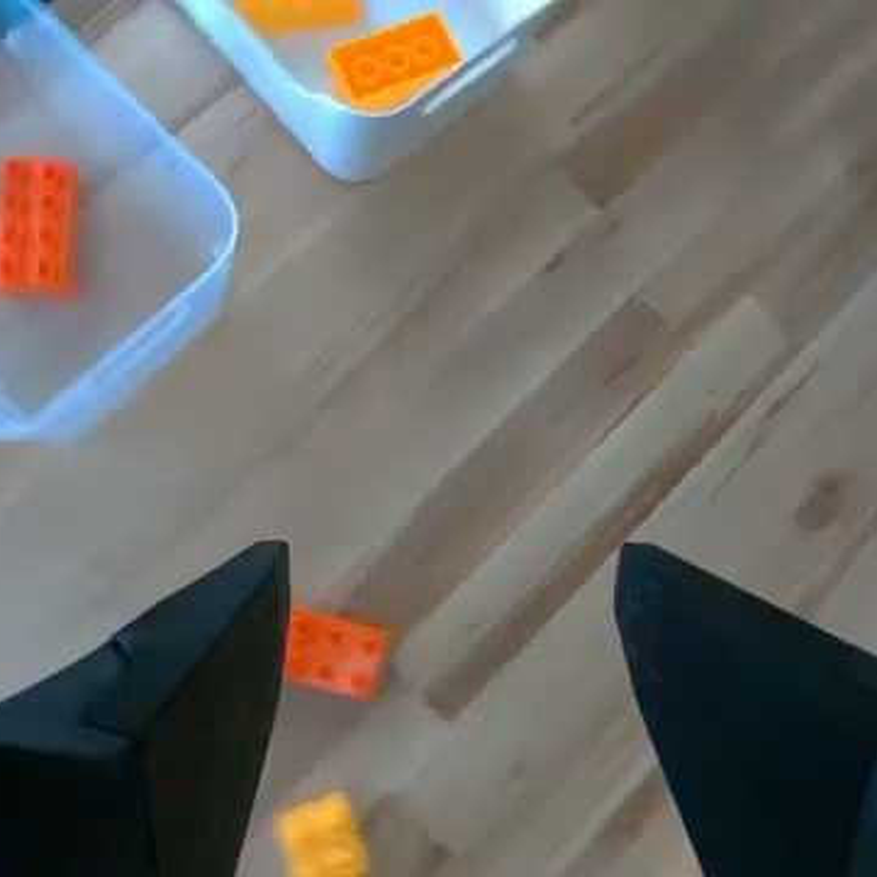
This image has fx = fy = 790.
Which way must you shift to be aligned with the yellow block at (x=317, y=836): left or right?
left
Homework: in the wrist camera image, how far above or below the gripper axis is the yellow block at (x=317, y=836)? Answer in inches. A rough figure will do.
9 in down
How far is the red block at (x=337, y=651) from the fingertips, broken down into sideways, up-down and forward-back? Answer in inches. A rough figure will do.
1 in left; 6 in down; 8 in forward
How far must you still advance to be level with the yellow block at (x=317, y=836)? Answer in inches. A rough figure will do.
7 in
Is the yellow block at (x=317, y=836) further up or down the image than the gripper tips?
down
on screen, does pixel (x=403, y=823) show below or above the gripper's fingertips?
below
